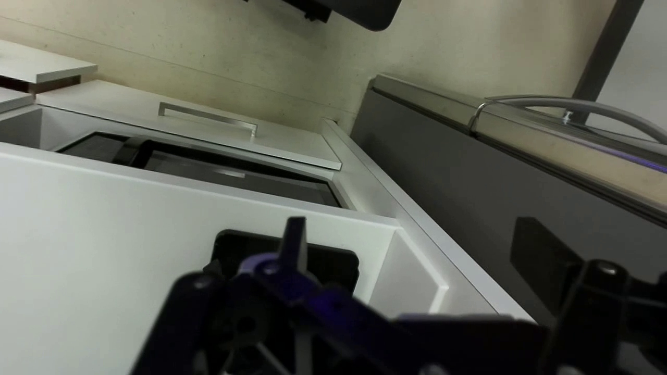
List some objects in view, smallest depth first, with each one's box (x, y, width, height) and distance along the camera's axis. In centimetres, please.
- black microwave oven: [56, 132, 287, 75], 79.9 cm
- white cabinet: [0, 40, 97, 44], 88.5 cm
- white cabinet: [37, 81, 304, 89], 95.1 cm

